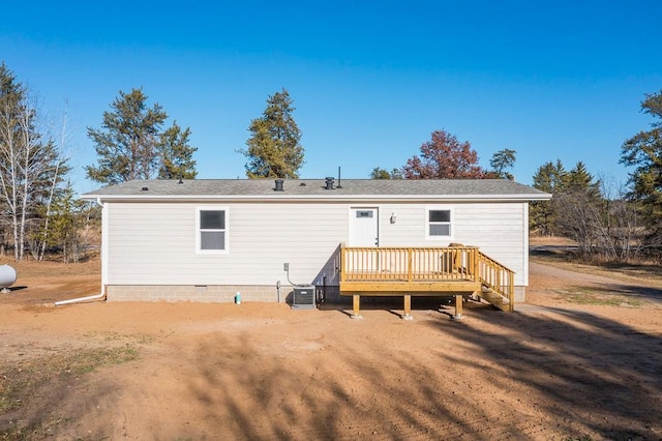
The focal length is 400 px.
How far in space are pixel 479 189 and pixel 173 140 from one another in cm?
2729

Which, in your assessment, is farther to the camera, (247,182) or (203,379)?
(247,182)

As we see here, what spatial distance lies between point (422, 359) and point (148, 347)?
488cm

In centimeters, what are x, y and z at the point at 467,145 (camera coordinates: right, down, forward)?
(1103, -608, 3272)

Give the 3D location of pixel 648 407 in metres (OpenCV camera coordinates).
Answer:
(3.79, 2.23, 4.82)

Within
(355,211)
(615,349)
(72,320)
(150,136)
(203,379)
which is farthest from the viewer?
(150,136)

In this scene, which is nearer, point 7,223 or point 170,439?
point 170,439

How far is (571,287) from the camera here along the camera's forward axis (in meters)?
14.2

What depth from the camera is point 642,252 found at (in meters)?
23.8

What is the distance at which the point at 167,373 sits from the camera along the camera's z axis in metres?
5.95

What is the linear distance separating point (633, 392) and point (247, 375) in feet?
17.2

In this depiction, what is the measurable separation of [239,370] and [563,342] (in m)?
6.04

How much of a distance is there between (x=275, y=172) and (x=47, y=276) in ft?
50.9

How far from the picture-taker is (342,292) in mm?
9734

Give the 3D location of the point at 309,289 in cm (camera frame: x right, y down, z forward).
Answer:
(-57, 184, 1080)

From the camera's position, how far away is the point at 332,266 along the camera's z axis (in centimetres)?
1141

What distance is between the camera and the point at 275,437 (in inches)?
171

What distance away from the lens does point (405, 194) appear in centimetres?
1131

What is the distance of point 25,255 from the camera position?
24.1m

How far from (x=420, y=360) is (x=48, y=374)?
5.63 m

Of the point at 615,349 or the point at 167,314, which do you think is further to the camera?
the point at 167,314

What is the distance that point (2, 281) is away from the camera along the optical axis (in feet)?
41.8

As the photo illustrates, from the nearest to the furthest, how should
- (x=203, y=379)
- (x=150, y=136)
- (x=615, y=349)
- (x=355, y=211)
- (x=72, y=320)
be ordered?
(x=203, y=379)
(x=615, y=349)
(x=72, y=320)
(x=355, y=211)
(x=150, y=136)
